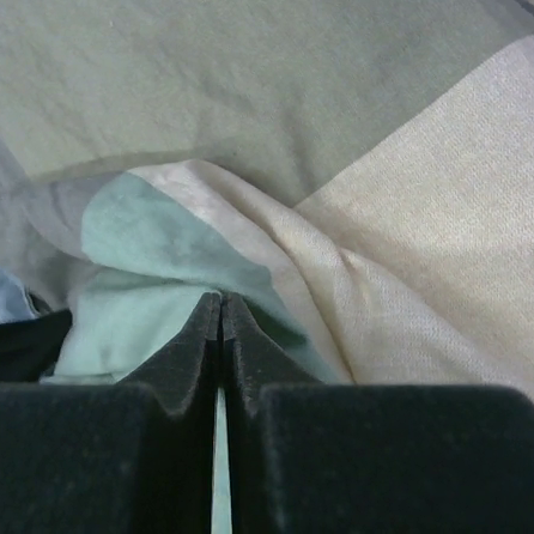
Is the gap between the fingertips and the spot at [194, 67] smaller than 20 centimeters? Write 1 for yes and 0 for no. -> 1
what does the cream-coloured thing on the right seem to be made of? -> it seems to be made of soft woven or knitted fabric.
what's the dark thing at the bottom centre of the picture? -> it's the gripper, with its two black fingers pointing up into the view.
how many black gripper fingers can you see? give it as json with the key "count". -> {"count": 2}
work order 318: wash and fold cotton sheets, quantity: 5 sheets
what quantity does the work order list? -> 5 sheets
